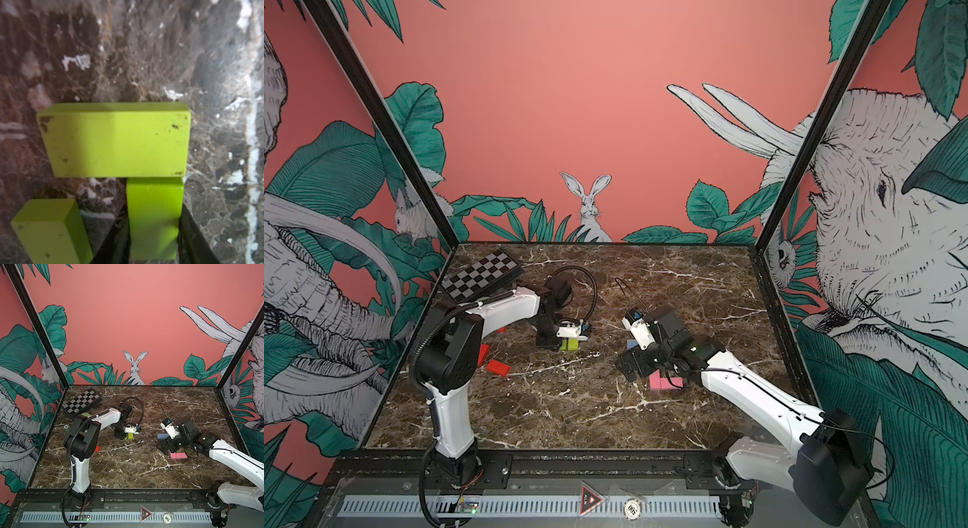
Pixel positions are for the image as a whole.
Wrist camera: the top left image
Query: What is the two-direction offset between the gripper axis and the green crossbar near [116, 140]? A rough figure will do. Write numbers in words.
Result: Left sixteen millimetres, then up fifty-seven millimetres.
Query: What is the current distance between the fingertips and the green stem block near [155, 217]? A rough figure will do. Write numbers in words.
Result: Seventeen millimetres.
